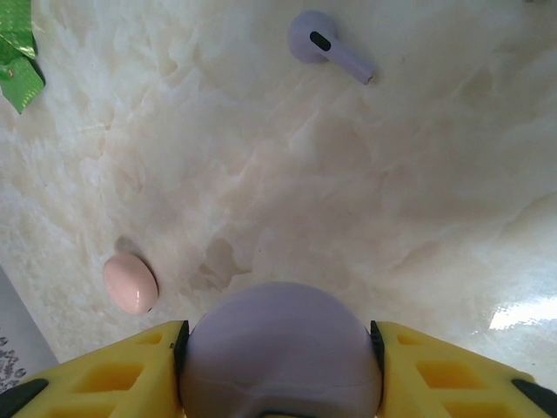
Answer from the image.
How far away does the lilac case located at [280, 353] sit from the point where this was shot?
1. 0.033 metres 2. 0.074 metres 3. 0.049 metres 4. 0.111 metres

2.

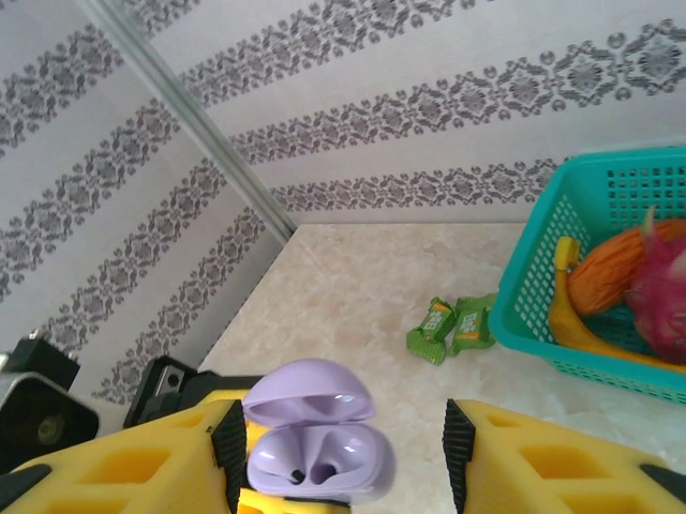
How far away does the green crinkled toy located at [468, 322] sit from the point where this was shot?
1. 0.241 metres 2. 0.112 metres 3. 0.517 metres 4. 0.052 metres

3.

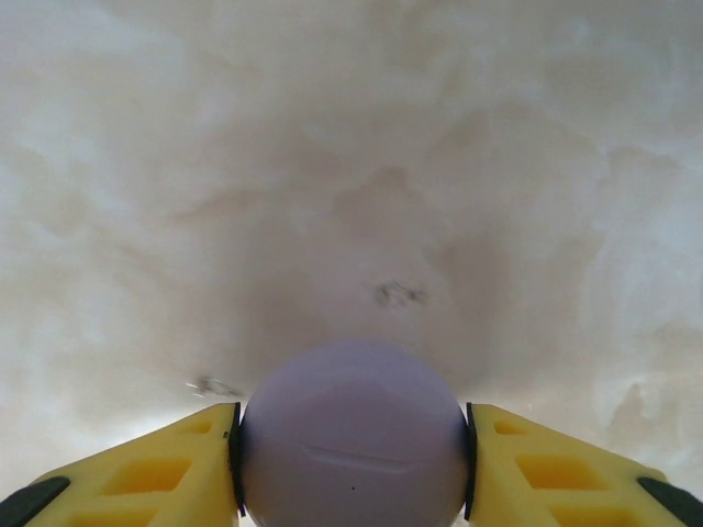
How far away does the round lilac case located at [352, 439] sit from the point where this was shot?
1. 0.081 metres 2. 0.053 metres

1.

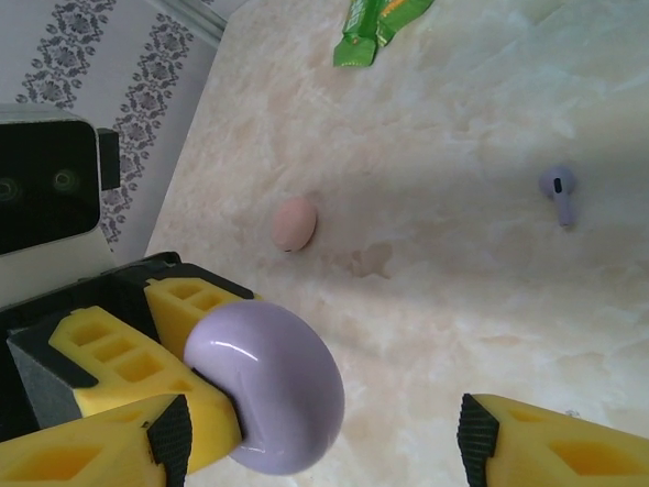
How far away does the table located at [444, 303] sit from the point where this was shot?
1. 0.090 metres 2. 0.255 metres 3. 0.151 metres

2.

